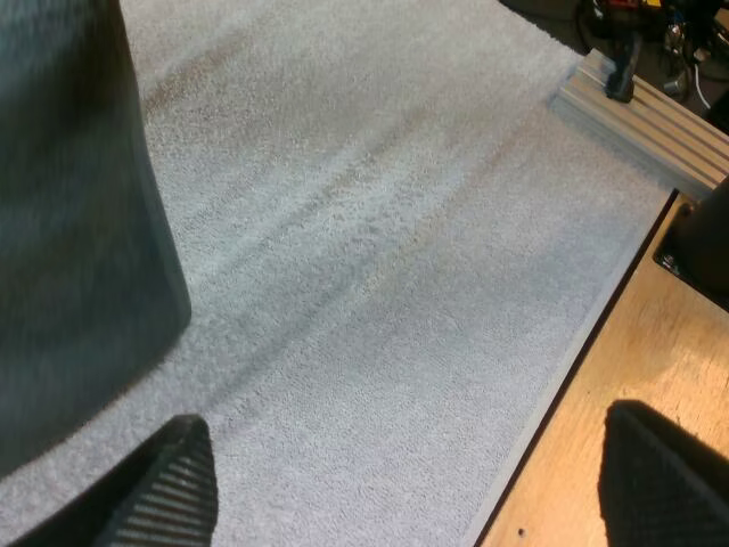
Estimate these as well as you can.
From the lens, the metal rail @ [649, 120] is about 22 inches away.
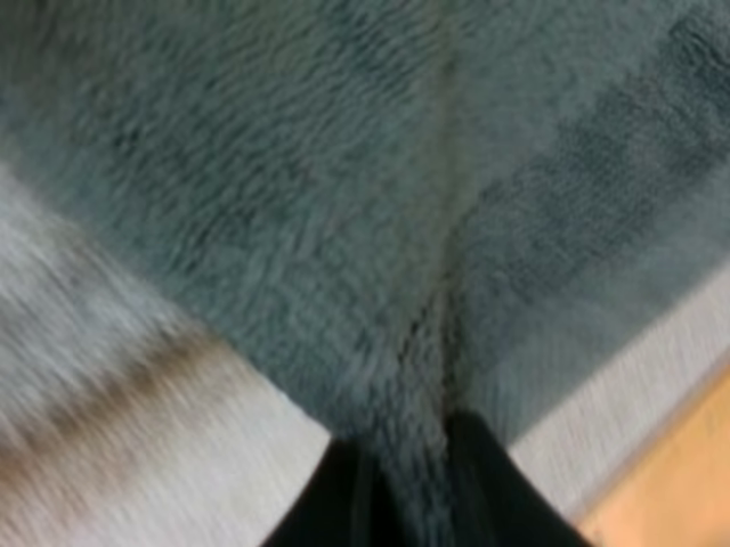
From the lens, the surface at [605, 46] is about 5 inches away.
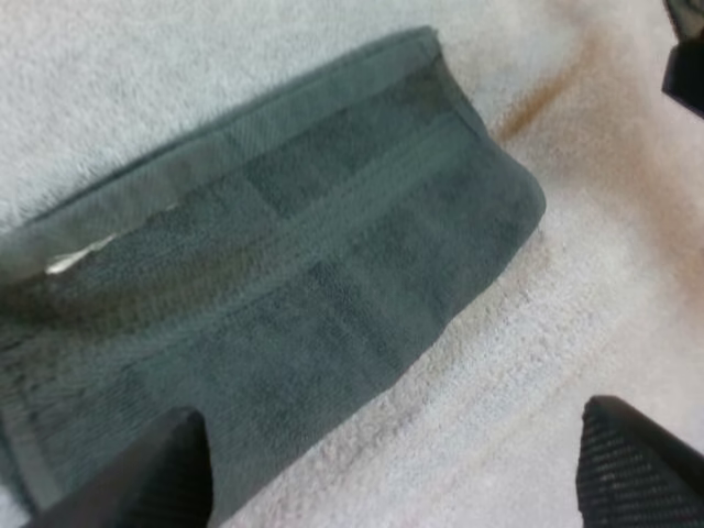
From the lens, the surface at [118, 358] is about 10 inches away.
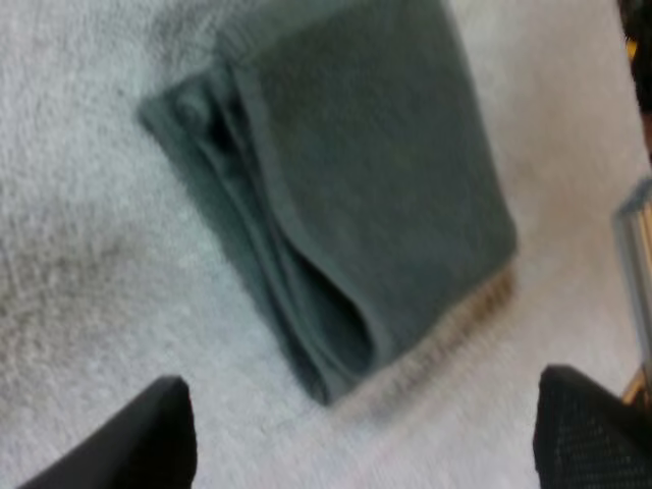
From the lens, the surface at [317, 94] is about 9 inches away.
